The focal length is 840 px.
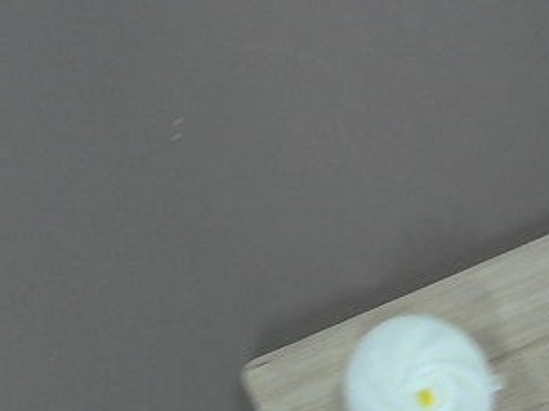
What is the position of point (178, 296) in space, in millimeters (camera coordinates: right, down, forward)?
(-43, 41, 386)

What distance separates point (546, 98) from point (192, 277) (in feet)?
0.586

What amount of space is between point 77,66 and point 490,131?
0.625 ft

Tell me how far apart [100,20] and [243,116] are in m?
0.079

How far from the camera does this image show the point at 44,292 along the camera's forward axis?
393mm

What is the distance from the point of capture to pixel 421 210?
1.229 ft

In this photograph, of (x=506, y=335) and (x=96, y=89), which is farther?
(x=96, y=89)

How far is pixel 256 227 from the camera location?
1.256 ft

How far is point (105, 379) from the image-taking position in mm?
389

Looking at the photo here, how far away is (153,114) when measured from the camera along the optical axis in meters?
0.390

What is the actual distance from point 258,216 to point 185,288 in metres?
0.046

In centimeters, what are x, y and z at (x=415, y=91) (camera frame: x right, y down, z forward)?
(6.4, -5.2, 37.7)

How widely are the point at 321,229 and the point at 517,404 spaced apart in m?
0.114

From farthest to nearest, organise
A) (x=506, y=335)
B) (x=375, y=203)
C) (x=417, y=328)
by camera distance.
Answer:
(x=375, y=203), (x=506, y=335), (x=417, y=328)

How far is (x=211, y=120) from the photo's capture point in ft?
1.268

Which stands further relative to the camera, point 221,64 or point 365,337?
point 221,64

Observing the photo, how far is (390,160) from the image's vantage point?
0.377m

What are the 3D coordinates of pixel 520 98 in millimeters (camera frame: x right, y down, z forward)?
(111, -48, 371)

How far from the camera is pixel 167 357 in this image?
0.386 m

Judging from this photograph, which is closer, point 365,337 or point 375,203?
point 365,337

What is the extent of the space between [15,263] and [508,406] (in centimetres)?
22.7

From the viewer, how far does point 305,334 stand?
37.9 cm

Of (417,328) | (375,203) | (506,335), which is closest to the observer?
(417,328)
